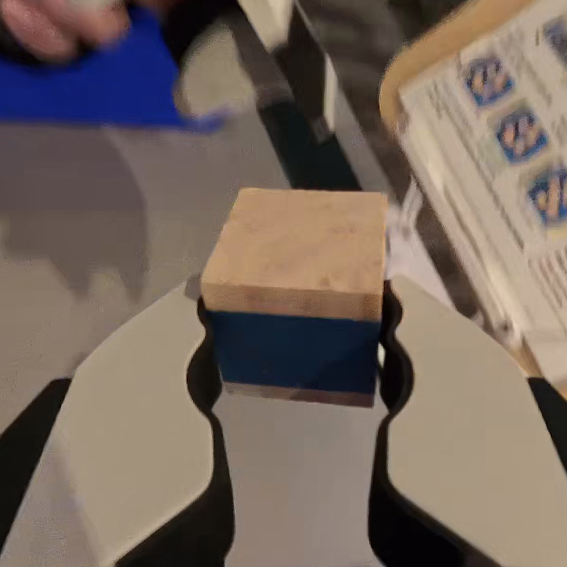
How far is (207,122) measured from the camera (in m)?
0.523

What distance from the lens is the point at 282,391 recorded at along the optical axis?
0.413 feet

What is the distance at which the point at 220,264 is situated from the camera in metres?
0.114

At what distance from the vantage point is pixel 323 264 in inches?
4.36

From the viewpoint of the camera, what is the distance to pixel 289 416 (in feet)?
1.327

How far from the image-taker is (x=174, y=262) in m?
0.416

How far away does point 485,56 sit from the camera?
431 mm

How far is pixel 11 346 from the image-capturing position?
12.45 inches

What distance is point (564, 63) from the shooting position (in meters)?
0.398
